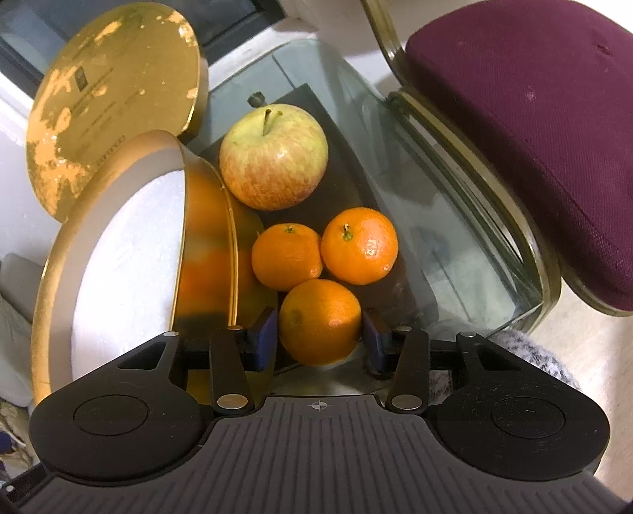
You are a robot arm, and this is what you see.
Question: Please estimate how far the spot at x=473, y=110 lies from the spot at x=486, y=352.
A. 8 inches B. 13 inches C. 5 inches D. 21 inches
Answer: A

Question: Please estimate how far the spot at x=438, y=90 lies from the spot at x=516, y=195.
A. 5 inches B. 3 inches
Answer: A

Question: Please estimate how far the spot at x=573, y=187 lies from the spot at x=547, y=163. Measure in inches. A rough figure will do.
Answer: 1 inch

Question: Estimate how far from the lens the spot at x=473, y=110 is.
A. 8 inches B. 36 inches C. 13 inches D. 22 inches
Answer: A

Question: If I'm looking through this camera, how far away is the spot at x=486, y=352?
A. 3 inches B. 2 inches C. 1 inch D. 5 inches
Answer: A

